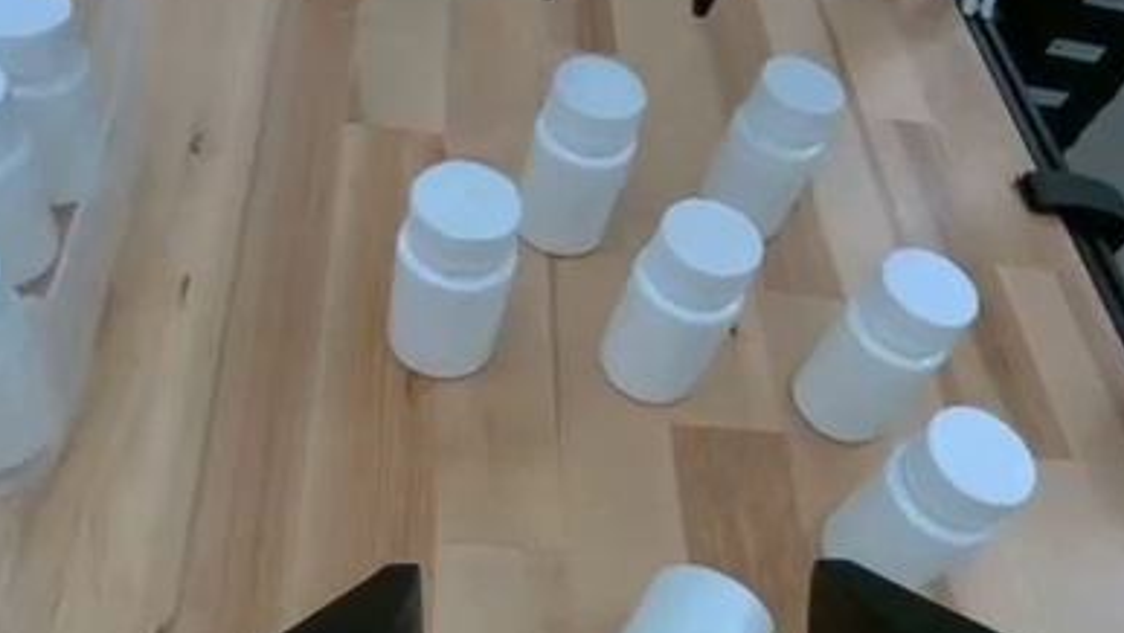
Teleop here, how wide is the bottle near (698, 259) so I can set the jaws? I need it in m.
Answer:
0.038 m
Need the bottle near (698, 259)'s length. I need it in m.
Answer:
0.076 m
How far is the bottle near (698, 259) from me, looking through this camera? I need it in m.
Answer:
0.305 m
